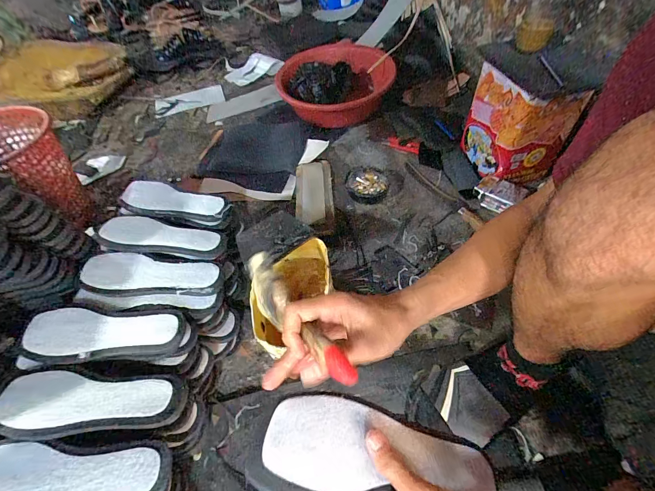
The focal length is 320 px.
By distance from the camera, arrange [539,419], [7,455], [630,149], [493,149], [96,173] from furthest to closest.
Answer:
[96,173], [493,149], [539,419], [7,455], [630,149]

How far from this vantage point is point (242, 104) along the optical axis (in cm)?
104.9

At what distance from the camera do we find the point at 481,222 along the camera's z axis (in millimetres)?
691

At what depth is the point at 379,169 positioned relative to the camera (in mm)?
816

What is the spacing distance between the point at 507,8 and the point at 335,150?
1.705ft

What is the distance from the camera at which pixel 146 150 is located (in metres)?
0.97

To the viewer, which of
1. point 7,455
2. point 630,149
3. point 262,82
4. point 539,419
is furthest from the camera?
point 262,82

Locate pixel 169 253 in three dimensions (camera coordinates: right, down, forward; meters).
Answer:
(-0.275, 0.013, 0.562)

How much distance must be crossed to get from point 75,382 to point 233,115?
834mm

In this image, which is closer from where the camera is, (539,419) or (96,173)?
(539,419)

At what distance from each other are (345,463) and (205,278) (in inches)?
14.05

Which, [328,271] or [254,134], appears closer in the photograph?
[328,271]

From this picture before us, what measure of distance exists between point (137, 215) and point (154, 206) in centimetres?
3.5

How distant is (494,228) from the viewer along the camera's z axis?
0.38 m

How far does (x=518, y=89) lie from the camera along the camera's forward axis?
59.2 centimetres

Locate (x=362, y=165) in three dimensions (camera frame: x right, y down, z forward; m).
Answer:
(0.090, -0.205, 0.828)

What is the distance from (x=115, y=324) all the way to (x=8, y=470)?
0.615 ft

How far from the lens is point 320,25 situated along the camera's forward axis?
129.2 cm

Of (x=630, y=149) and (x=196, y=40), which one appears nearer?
(x=630, y=149)

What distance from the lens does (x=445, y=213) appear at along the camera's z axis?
28.72 inches

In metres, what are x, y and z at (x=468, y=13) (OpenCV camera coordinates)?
(0.386, -0.633, 0.880)

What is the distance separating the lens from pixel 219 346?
56.7 cm

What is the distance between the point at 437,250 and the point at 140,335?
0.56 m
